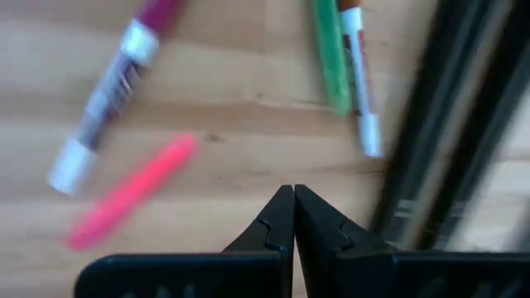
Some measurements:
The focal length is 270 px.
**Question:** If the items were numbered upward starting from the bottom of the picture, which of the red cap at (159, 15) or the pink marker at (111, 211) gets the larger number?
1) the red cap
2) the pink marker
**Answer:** 1

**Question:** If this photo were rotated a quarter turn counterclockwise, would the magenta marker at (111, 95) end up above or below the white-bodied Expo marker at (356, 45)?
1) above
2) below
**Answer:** 2

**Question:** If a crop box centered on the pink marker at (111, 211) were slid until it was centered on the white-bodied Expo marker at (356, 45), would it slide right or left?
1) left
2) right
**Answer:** 2

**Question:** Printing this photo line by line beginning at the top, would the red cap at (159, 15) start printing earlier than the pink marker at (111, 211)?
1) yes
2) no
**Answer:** 1

